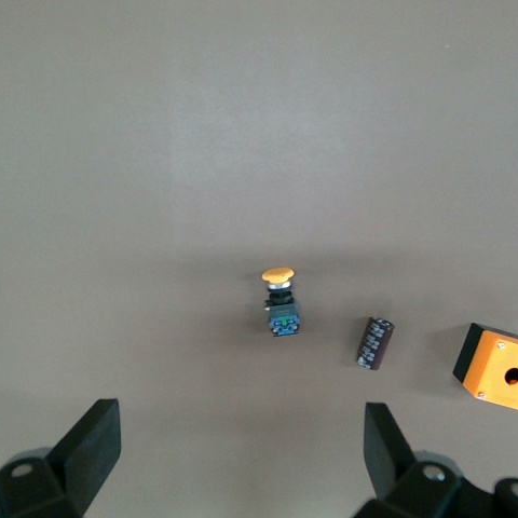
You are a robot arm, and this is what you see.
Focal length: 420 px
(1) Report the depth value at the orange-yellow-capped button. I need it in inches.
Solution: About 20.2 inches.
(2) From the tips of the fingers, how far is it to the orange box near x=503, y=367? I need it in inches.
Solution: 17.1 inches from the fingertips.
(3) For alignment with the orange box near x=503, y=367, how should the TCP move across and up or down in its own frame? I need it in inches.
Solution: You'd move 11.2 inches to the right and 4.1 inches down.
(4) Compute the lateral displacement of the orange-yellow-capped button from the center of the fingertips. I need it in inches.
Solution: It comes to 0.8 inches to the right.
